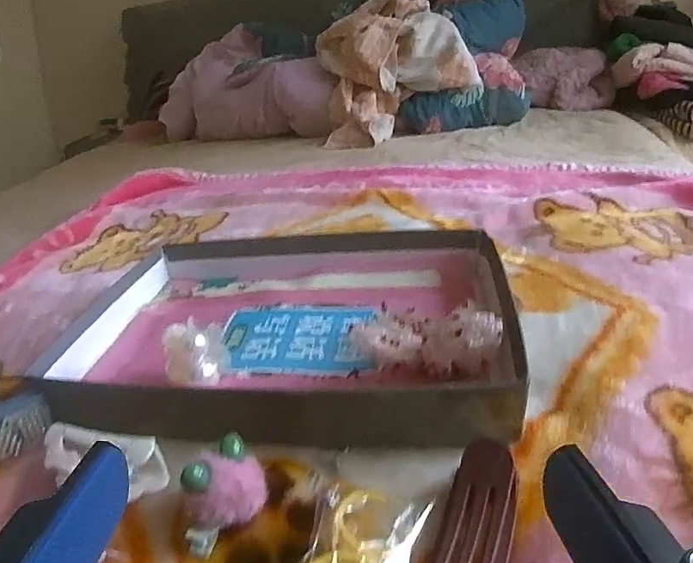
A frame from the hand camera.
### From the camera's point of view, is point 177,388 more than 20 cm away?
Yes.

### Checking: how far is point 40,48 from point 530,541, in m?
Approximately 3.298 m.

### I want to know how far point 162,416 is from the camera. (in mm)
Approximately 274 mm.

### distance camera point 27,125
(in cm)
Approximately 248.5 cm.

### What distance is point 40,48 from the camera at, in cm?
Approximately 248.5 cm.

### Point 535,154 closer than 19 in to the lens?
No.

